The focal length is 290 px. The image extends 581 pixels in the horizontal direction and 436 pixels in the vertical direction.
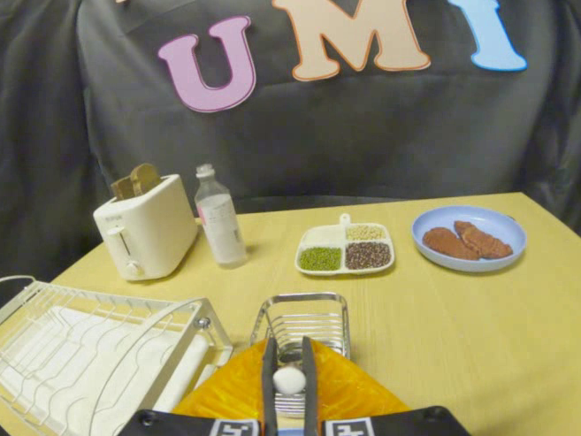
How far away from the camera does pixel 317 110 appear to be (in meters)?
0.671

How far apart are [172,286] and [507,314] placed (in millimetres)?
512

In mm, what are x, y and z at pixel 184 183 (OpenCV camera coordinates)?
(-325, -123, 844)

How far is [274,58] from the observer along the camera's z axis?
2.069 feet

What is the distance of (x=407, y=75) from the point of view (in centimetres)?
57.4

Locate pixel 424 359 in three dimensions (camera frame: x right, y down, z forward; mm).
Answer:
(141, 168, 245)

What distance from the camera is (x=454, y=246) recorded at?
15.54 inches

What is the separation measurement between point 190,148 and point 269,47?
1.299 feet

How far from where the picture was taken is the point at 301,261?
449 millimetres

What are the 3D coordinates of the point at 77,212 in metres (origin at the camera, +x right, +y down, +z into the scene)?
(-0.705, -0.029, 0.771)

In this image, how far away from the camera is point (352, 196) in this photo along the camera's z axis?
74.7 centimetres

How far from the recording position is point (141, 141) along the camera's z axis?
2.656 ft

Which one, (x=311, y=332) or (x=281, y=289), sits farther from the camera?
(x=281, y=289)

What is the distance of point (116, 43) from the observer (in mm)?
663

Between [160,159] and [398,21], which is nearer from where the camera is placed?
[398,21]

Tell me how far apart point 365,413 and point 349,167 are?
69.1 cm

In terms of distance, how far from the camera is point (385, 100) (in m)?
0.617

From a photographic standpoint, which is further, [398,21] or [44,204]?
[44,204]

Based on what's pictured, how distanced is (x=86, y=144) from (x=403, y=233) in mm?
1029

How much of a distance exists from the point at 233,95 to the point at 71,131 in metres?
0.598

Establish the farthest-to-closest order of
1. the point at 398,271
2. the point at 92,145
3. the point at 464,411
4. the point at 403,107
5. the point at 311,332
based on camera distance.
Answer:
1. the point at 92,145
2. the point at 403,107
3. the point at 398,271
4. the point at 311,332
5. the point at 464,411

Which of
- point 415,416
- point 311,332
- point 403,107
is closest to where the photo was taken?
point 415,416

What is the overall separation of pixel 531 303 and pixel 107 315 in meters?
0.627
